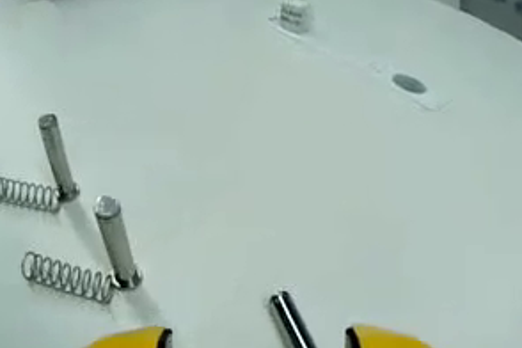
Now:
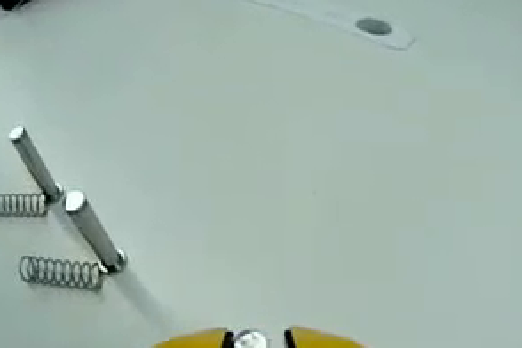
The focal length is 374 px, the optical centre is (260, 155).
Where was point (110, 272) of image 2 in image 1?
[123, 287]
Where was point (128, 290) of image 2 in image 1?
[138, 308]
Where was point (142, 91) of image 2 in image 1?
[177, 105]
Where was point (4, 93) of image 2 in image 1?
[28, 76]
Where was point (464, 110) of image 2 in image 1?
[489, 179]
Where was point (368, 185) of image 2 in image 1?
[397, 239]
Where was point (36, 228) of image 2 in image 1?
[45, 224]
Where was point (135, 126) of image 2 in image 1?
[166, 140]
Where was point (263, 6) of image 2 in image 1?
[303, 44]
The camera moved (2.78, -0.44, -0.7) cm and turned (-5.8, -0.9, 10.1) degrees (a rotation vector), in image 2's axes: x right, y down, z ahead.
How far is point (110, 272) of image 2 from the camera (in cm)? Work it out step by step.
In image 1: (123, 287)
Lens distortion: too large to triangulate
Depth ~ 18.9 cm
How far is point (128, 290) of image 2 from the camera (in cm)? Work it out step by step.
In image 1: (138, 308)
Lens distortion: too large to triangulate
Depth ~ 18.2 cm
